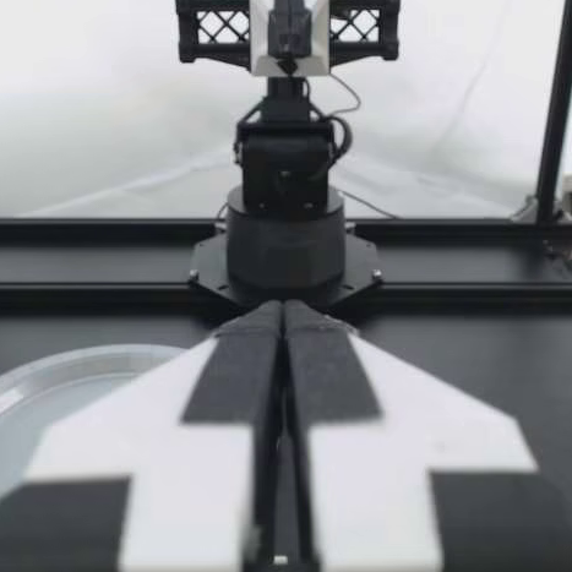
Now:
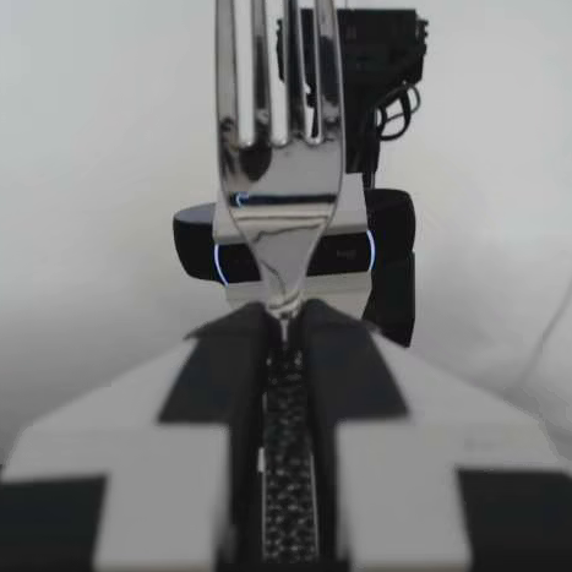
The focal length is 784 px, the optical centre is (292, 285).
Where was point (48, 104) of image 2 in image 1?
out of view
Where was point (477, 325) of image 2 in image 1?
[406, 85]
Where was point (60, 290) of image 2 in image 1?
[33, 62]
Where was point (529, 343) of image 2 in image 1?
[451, 100]
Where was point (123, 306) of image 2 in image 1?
[91, 76]
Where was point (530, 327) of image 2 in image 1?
[452, 85]
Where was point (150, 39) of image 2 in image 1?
out of view
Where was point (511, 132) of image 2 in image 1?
out of view
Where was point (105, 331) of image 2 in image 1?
[77, 99]
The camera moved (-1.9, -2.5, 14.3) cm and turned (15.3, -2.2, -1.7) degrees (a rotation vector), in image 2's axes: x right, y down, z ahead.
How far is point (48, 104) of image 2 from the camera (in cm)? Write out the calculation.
In image 1: out of view, so can't triangulate
Depth ≈ 82.5 cm
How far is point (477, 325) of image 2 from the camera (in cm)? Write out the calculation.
In image 1: (406, 85)
Lens distortion: small
Without the rotation = (406, 85) rotated by (-15.3, 2.2, 1.7) degrees = (436, 302)
Shift in x = 436 - 477 = -41 px
Pixels from centre = 436 - 292 = 144 px
Depth = (focal length * move right - pixels from centre * move ahead) / shift = (784 * (-1.9) - 144 * 14.3) / (-41) = (-1489.6 - 2059.2) / (-41) = -3548.8 / (-41) = 86.6 cm
